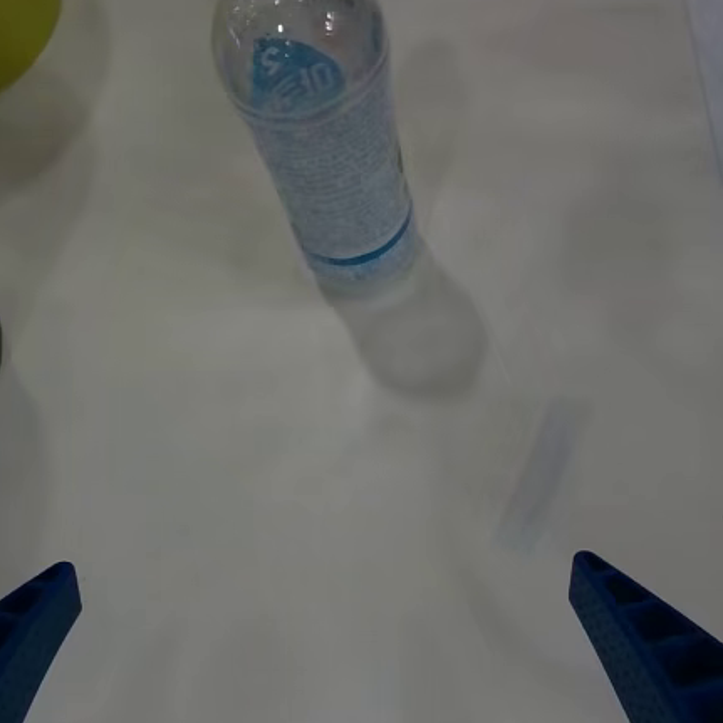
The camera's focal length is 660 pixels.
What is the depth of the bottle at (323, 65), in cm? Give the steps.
Actual size ≈ 6.1 cm
Edges: (222, 81), (388, 56)
Size in the image = √((388 - 222)² + (81 - 56)²) = 168 px
Depth = focal length · actual size / size in the image = 660 · 6.1 / 168 = 24.0 cm
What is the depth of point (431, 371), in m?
0.350
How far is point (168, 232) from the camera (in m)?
0.412
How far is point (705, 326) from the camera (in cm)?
32.9
